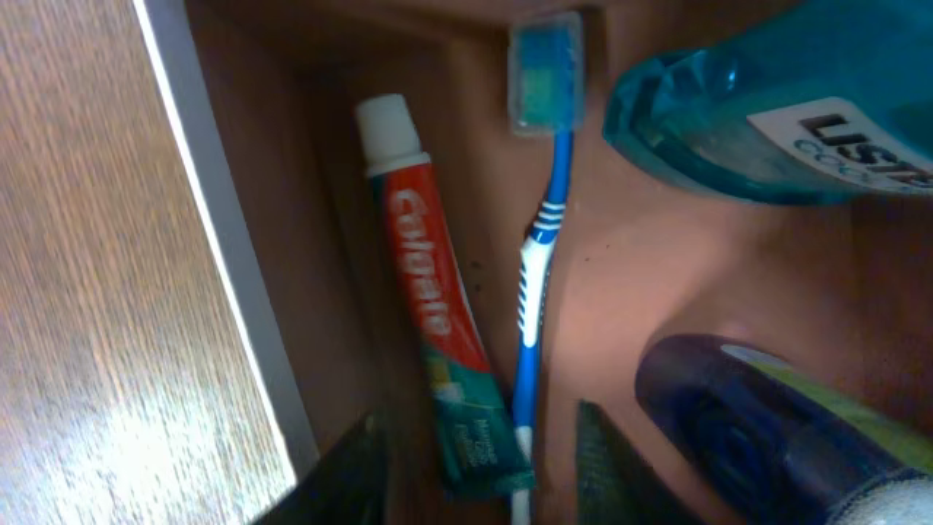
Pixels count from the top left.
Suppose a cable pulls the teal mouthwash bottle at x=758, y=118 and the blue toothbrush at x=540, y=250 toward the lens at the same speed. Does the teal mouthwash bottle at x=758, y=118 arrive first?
Yes

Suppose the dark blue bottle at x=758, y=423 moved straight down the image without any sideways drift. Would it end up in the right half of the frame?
Yes

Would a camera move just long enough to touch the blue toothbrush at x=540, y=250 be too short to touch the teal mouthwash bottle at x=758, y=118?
No

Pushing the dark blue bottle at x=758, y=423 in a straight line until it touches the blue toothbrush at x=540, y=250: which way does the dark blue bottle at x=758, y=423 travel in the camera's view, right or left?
Left

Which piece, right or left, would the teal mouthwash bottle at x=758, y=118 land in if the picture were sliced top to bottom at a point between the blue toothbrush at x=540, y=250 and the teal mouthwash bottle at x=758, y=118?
Right

